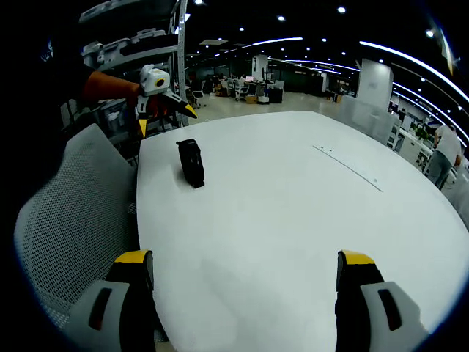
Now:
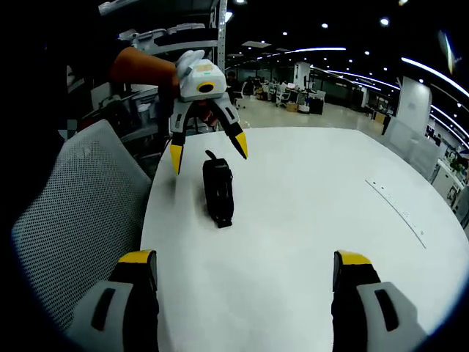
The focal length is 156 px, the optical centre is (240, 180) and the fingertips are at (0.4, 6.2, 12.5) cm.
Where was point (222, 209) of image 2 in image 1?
[196, 175]
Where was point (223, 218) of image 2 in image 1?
[198, 182]
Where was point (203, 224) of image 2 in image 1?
[183, 190]
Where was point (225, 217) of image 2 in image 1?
[198, 179]
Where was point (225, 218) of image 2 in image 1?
[198, 179]
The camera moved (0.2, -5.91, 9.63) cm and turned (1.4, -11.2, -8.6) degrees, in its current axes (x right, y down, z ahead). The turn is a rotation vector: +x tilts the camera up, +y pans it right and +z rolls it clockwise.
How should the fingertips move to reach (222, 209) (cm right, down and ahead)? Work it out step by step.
Same point in image 1: (196, 175)
Lens distortion: small
With the camera's turn undone = (196, 175) rotated by (-1.4, 11.2, 8.6) degrees = (228, 175)
Disparity in y = 175 - 209 = -34 px
Pixels from centre = 175 - 180 = -5 px
Depth = (focal length * move down - pixels from centre * move ahead) / disparity = (156 * (-5.91) - (-5) * 9.63) / (-34) = (-921.96 - (-48.15)) / (-34) = -873.81 / (-34) = 25.7 cm
Right of the camera = (x - centre x) * depth / focal length = (222 - 240) * 25.7 / 156 = -3.0 cm
Down from the camera = (y - centre y) * depth / focal length = (209 - 180) * 25.7 / 156 = 4.8 cm
From the fingertips = (right, down, depth) - fingertips = (-3.0, 4.8, 25.7) - (0.4, 6.2, 12.5) = (-3.4, -1.4, 13.2) cm
If I closed now, would that point be between the fingertips? no
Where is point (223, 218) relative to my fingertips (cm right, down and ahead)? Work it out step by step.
Same point in image 1: (198, 182)
Lens distortion: small
With the camera's turn undone = (198, 182) rotated by (-1.4, 11.2, 8.6) degrees = (229, 182)
Disparity in y = 182 - 218 = -36 px
Pixels from centre = 182 - 180 = 2 px
Depth = (focal length * move down - pixels from centre * move ahead) / disparity = (156 * (-5.91) - 2 * 9.63) / (-36) = (-921.96 - 19.26) / (-36) = -941.22 / (-36) = 26.1 cm
Right of the camera = (x - centre x) * depth / focal length = (223 - 240) * 26.1 / 156 = -2.8 cm
Down from the camera = (y - centre y) * depth / focal length = (218 - 180) * 26.1 / 156 = 6.4 cm
From the fingertips = (right, down, depth) - fingertips = (-2.8, 6.4, 26.1) - (0.4, 6.2, 12.5) = (-3.2, 0.2, 13.6) cm
If I closed now, would that point be between the fingertips? no
